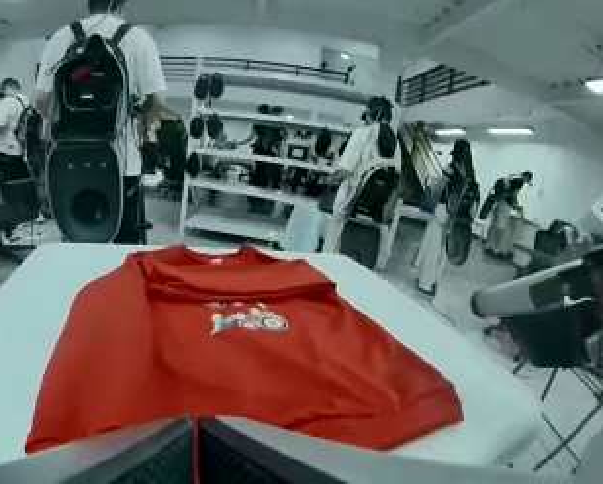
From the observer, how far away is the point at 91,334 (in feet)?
0.845

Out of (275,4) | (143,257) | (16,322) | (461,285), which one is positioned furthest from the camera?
(461,285)

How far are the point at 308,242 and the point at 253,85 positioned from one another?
2.022 m

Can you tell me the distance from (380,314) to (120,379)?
466 mm

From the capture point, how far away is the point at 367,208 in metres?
2.134

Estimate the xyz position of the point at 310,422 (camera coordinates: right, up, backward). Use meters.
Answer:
(0.017, -0.160, -0.247)

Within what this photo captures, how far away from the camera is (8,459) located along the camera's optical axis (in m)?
0.113

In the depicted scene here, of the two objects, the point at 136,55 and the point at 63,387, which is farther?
the point at 136,55

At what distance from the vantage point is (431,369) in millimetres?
375

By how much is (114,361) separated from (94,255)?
1.248ft

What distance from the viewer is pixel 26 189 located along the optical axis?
5.323 feet

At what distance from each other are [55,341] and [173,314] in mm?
163

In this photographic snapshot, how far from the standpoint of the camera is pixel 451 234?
2.942 metres

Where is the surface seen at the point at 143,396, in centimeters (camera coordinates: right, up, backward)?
(-13.0, -13.7, -21.0)

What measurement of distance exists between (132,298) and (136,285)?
0.037m

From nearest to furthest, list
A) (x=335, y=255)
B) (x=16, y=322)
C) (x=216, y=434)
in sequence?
(x=216, y=434) → (x=16, y=322) → (x=335, y=255)

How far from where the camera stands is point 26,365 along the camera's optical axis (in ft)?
0.662

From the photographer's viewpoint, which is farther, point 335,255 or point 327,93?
point 327,93

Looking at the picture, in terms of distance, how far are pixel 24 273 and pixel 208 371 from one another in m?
0.394

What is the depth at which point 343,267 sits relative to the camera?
79.1cm

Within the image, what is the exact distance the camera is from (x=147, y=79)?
3.710ft

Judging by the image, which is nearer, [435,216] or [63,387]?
[63,387]

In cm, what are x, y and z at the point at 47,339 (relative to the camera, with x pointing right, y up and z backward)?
(-29.1, -11.6, -24.9)
